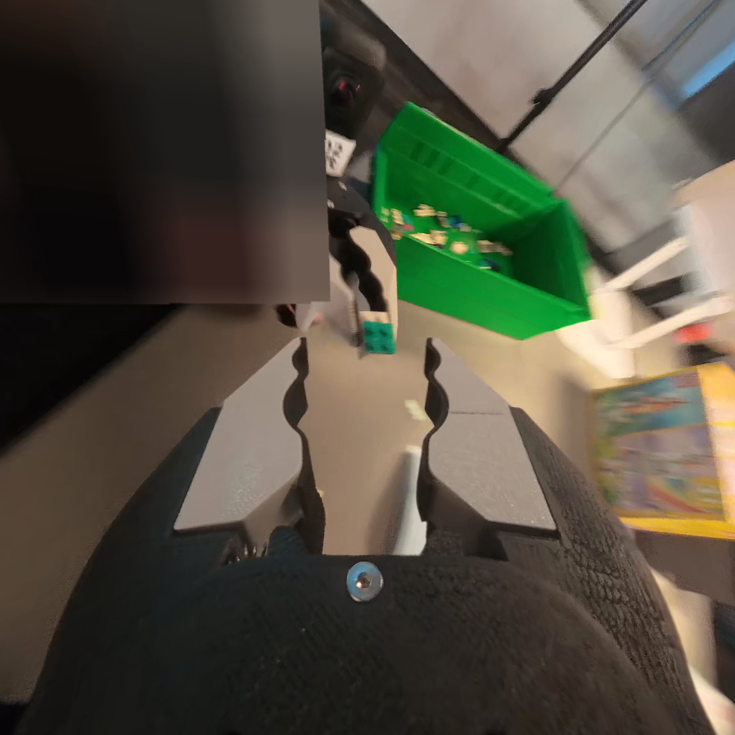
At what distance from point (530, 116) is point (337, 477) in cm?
93.6

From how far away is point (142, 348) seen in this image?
0.251 metres

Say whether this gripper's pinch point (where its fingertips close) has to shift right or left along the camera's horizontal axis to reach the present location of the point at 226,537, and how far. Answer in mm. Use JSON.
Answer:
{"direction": "left", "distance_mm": 27}

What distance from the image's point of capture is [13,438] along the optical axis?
0.204 m

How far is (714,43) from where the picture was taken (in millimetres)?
1680

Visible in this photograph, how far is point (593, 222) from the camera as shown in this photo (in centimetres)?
249.2

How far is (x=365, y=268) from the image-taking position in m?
0.196

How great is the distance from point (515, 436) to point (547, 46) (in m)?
2.952

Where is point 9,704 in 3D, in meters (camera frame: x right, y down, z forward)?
(-0.194, 0.183, 0.167)

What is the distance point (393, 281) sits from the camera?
191 mm

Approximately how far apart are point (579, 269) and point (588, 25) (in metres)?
2.542

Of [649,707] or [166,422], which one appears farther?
[166,422]

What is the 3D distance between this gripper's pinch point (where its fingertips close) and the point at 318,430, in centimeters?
16.4

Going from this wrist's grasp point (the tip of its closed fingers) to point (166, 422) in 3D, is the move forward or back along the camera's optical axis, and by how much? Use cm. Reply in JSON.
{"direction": "forward", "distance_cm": 8.9}

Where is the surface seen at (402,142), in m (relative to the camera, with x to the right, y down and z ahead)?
(0.046, -0.291, 0.399)

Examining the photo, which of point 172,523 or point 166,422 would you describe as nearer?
point 172,523

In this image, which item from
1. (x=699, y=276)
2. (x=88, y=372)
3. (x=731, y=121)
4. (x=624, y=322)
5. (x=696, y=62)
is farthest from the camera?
(x=696, y=62)

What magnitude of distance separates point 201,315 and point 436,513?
27.9 centimetres

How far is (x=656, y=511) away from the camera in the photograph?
1.128 feet

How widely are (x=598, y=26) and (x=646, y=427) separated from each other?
2672 millimetres

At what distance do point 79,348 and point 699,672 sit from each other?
0.817 meters

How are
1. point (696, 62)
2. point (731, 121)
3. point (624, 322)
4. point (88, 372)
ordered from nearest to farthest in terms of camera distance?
point (88, 372)
point (624, 322)
point (731, 121)
point (696, 62)

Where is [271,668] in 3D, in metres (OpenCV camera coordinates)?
(-0.013, 0.040, 0.041)

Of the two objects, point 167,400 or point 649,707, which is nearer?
point 649,707

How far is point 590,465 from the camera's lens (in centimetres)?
43.2

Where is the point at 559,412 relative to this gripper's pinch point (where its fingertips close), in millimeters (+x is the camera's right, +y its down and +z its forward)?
(284, 81, 304)

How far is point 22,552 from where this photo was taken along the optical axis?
188 mm
